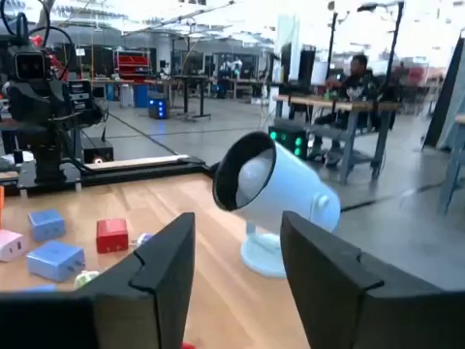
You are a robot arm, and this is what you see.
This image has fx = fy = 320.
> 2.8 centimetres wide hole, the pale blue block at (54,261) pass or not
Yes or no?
No.
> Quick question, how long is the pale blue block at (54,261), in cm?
About 7.1 centimetres.
